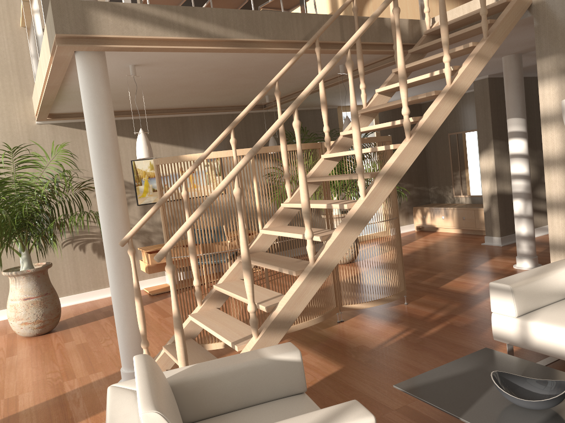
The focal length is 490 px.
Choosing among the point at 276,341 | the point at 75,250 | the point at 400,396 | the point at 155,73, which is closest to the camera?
the point at 276,341

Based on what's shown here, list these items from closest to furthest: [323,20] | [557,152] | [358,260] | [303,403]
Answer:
1. [303,403]
2. [557,152]
3. [323,20]
4. [358,260]

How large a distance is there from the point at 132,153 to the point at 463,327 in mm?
4845

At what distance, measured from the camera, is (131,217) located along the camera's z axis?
6780mm

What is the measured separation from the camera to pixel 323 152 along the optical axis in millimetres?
4340

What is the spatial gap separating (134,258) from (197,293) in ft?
1.70

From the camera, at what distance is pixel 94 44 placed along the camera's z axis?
130 inches

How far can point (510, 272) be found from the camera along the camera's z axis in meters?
5.50

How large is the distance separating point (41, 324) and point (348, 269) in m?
3.74

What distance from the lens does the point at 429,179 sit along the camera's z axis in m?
9.43

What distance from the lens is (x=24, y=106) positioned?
6127 millimetres

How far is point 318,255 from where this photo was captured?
9.56 ft

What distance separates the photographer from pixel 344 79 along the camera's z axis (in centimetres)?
573

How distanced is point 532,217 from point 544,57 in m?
2.32

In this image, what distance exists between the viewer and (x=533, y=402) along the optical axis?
6.66ft

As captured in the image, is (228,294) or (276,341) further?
(228,294)

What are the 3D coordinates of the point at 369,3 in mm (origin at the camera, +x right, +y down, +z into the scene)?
(1005, -2393, 5621)

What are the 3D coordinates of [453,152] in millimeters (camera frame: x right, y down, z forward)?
(3077, -1059, 8817)

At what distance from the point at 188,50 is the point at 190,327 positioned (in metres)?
2.02

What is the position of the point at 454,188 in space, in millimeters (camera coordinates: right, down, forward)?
(3136, -426, 8899)

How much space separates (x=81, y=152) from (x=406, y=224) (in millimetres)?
5808

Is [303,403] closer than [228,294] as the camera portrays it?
Yes

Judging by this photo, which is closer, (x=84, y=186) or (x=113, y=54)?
(x=113, y=54)
